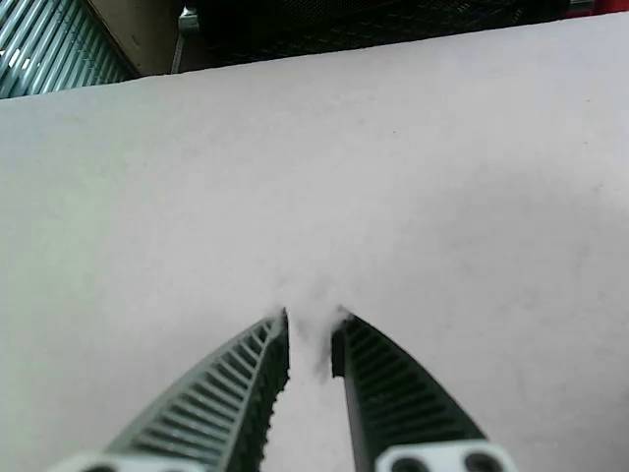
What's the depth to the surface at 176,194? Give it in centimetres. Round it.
27 cm.
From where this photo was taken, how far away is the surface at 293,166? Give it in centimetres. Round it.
27 cm.
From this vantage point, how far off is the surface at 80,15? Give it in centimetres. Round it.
92 cm.
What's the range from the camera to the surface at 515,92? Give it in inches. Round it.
11 in.
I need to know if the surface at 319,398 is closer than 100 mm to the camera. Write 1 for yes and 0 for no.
0
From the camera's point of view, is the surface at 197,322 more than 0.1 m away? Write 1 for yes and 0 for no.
1
